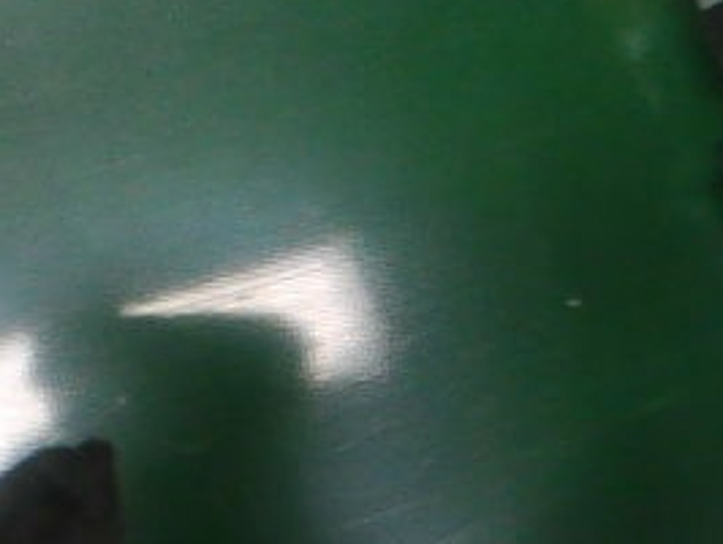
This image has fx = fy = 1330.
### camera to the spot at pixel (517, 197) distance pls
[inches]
8.8

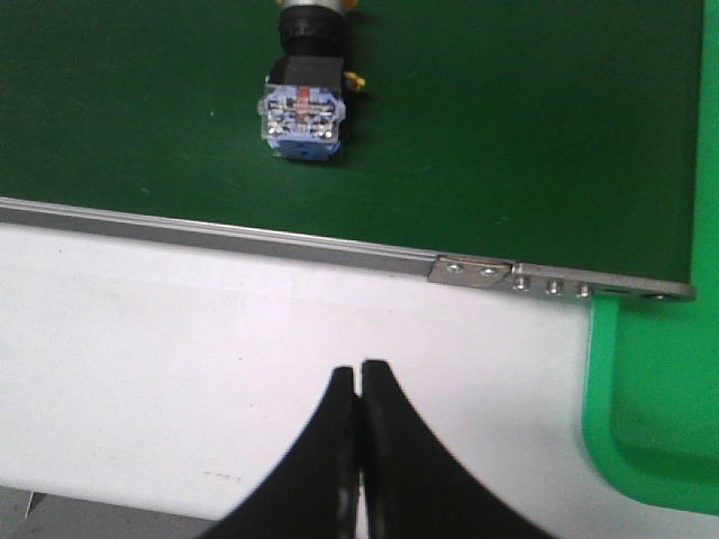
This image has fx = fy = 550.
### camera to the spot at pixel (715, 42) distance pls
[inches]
13.1

